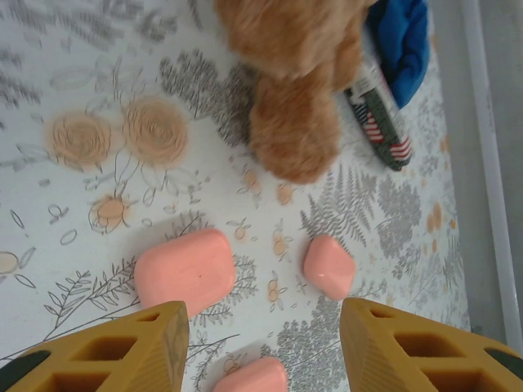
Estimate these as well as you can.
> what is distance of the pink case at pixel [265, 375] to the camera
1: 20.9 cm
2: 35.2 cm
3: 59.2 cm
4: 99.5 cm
1
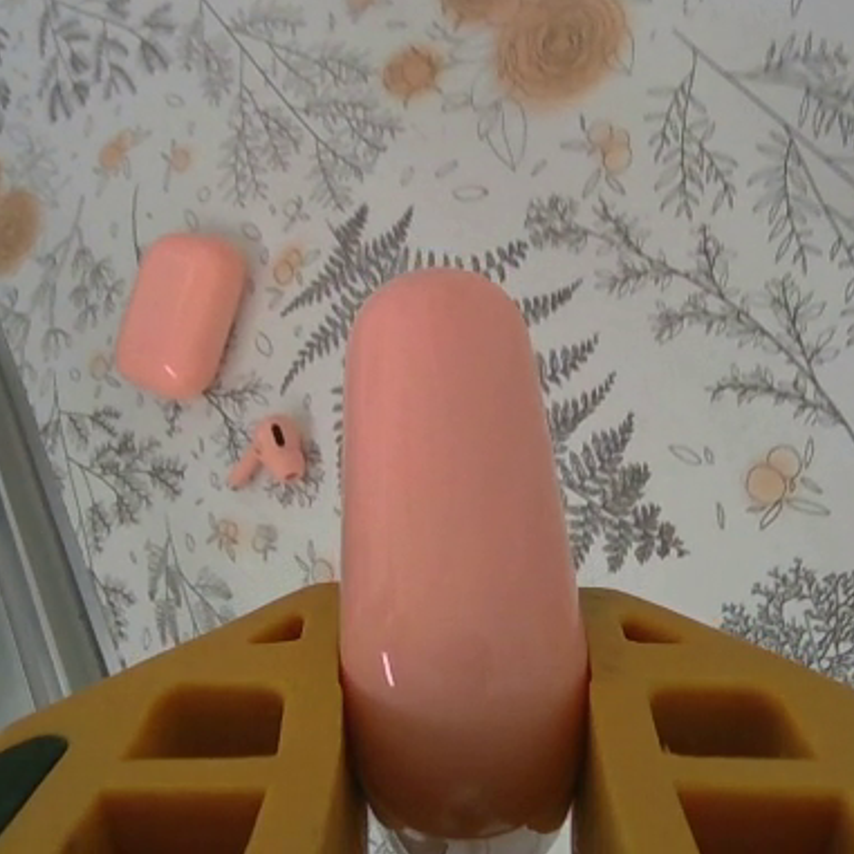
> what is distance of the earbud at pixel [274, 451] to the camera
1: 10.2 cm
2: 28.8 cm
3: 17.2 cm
2
